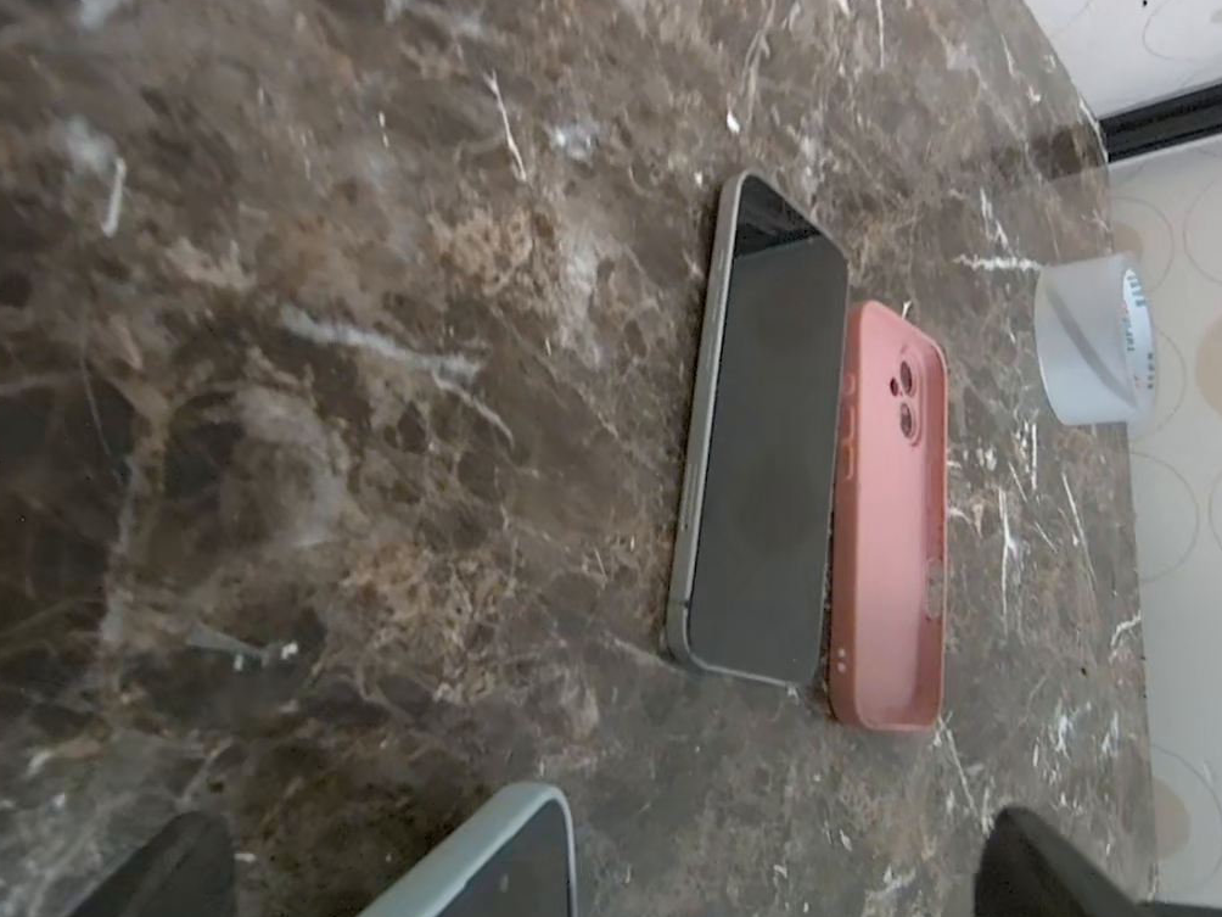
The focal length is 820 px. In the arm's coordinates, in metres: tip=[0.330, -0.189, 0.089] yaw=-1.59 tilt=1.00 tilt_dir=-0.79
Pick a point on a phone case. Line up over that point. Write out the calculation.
Phone case: at (890, 575)
Spot straight below the gripper: (282, 752)
Gap right in the picture ≈ 0.243 m
Gap up in the picture ≈ 0.026 m
Picture right, in the arm's axes = (cos(yaw), sin(yaw)) = (cos(-1.59), sin(-1.59)) = (-0.019, -1.000)
Picture up, in the arm's axes = (-sin(yaw), cos(yaw)) = (1.000, -0.019)
Move = gap right × picture right + gap up × picture up = 0.243 × (-0.019, -1.000) + 0.026 × (1.000, -0.019) = (0.021, -0.243) m
New position = tip + move = (0.330, -0.189) + (0.021, -0.243) = (0.351, -0.432) m
Distance to move = √(0.021² + (-0.243)²) = 0.244 m
Lined up before the move (within 0.02 m)? 0.244 ≥ 0.02, so no
